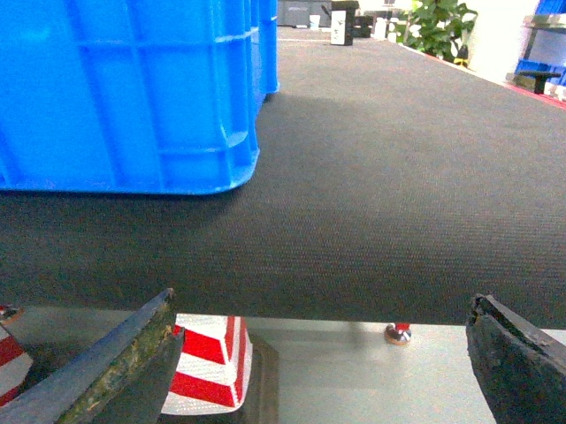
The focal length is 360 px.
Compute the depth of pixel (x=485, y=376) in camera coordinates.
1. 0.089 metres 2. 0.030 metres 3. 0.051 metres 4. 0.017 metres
1
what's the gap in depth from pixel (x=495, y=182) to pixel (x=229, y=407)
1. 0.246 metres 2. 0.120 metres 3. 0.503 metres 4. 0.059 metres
3
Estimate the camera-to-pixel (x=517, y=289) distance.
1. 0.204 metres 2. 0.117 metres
1
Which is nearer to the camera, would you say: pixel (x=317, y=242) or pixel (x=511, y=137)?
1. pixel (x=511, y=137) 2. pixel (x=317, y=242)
2
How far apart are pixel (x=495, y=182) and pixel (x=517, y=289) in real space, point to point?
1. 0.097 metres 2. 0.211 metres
1
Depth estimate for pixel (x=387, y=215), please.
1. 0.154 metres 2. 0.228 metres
2
